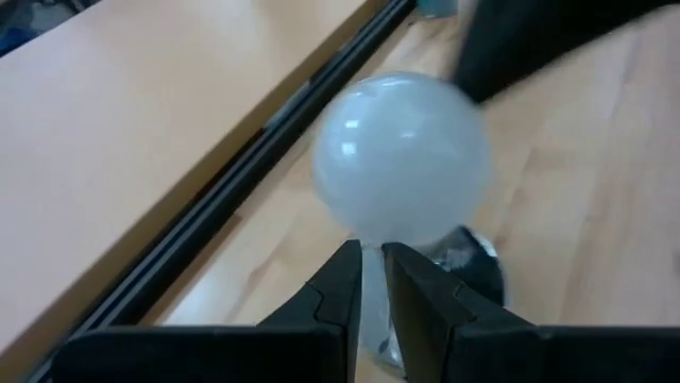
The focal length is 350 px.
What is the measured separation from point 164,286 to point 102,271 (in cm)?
7.6

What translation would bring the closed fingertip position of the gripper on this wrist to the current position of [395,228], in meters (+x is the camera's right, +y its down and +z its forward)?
(0.007, -0.008, 0.005)

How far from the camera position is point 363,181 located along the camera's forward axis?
0.353 ft

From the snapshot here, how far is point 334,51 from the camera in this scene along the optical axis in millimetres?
450

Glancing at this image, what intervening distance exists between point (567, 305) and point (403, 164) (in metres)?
0.16

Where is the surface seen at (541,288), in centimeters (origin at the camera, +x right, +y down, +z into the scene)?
(11.7, 5.6, 20.2)

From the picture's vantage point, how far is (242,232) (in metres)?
0.28

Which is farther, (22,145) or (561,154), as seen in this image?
(22,145)

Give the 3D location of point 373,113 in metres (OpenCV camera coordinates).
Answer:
(0.010, -0.026, 0.109)

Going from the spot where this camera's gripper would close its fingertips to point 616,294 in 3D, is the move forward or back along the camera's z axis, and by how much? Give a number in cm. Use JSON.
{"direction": "forward", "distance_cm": 8.1}

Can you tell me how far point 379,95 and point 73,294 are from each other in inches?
12.01

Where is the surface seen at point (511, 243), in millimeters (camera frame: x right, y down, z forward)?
(110, 32, 223)

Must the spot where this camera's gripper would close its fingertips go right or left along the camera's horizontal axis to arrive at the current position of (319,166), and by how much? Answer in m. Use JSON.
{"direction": "left", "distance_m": 0.018}

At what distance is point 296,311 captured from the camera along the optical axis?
61 mm

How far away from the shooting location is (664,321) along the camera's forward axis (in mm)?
178

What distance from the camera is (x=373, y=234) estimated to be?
117mm

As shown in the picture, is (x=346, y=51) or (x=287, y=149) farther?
(x=346, y=51)

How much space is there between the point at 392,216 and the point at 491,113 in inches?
9.28

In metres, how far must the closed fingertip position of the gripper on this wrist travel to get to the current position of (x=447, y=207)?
0.03

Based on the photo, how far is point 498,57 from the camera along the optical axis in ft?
0.38

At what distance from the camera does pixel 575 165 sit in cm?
24.9

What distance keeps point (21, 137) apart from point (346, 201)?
569mm

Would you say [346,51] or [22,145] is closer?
[346,51]

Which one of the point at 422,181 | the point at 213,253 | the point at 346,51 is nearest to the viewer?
the point at 422,181

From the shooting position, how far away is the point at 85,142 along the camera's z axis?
0.42m

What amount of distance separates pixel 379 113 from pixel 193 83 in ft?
1.37

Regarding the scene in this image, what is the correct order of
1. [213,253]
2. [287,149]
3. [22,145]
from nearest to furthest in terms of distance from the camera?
[213,253], [287,149], [22,145]
